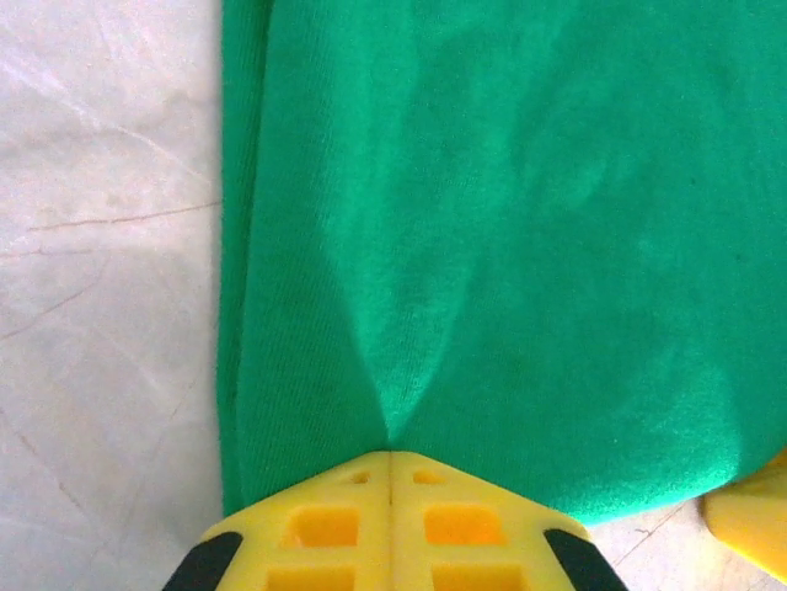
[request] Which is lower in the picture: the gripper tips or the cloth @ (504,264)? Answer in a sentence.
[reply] The gripper tips are lower in the picture.
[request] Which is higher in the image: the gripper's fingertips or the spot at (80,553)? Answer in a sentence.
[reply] The gripper's fingertips are higher in the image.
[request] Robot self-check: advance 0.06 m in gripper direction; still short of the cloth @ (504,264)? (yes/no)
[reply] No
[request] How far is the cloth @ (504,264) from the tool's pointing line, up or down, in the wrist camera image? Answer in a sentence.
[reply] Go 0.031 m up.
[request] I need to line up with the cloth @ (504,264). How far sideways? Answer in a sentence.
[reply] That's 0.026 m right.
